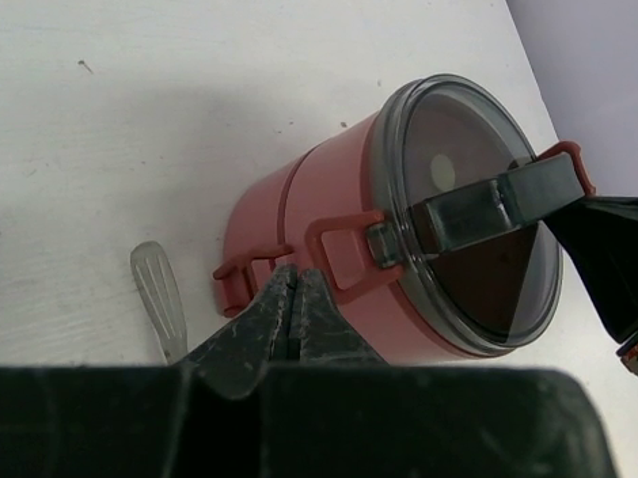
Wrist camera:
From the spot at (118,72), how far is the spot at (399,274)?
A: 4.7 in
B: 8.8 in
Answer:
B
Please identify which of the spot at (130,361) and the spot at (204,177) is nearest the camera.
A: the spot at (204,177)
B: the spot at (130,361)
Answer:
B
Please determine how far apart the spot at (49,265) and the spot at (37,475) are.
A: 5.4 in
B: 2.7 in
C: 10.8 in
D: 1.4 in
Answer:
C
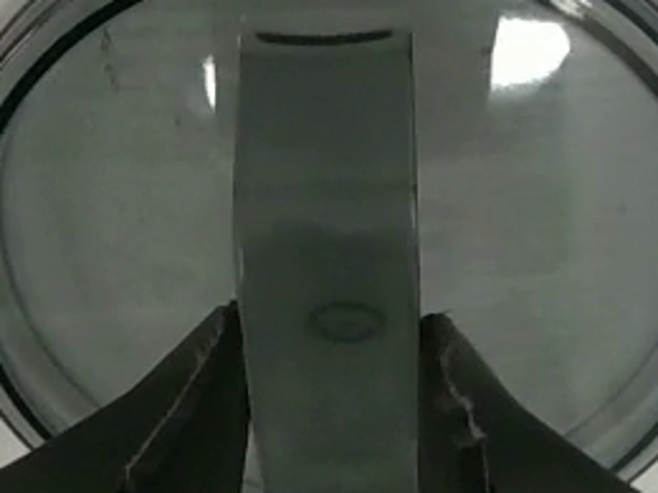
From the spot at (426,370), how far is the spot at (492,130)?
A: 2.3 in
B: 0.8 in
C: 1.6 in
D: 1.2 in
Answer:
A
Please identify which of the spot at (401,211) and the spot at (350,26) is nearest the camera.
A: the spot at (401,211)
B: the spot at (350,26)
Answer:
A
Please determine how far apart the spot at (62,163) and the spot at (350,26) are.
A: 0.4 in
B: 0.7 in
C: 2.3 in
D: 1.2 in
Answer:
C
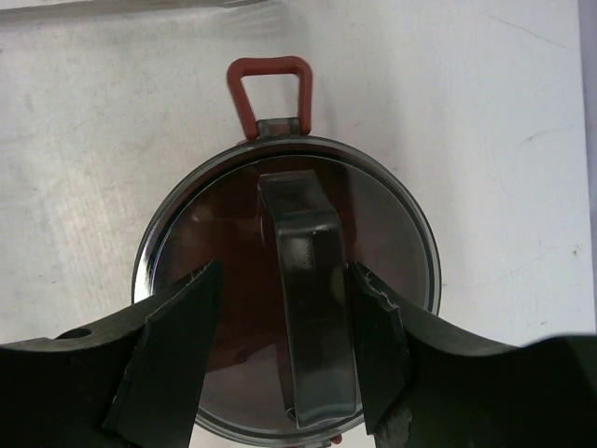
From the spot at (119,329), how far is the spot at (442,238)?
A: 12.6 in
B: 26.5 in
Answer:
A
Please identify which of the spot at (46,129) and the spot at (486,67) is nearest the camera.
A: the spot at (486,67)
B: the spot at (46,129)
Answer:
B
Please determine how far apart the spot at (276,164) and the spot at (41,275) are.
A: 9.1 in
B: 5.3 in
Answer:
A
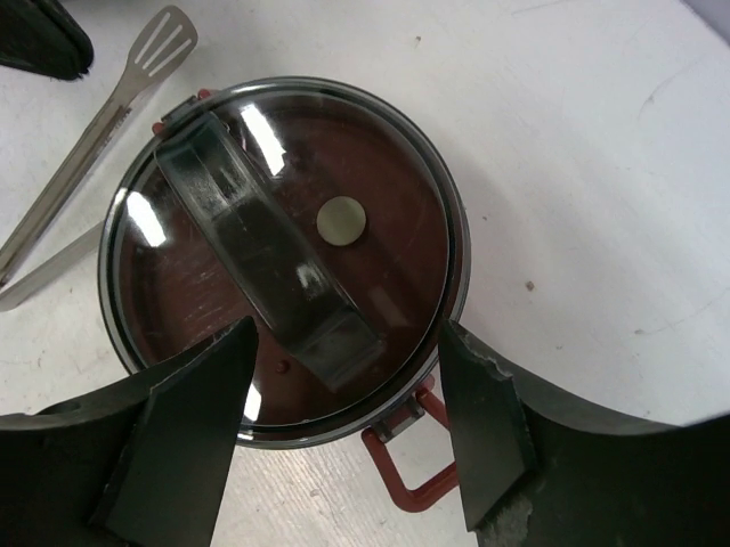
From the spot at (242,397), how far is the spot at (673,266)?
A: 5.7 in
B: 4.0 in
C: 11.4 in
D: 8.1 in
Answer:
C
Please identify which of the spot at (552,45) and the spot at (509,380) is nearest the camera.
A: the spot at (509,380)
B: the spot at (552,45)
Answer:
A
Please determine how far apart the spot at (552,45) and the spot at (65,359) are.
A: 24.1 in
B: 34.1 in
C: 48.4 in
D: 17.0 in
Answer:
D
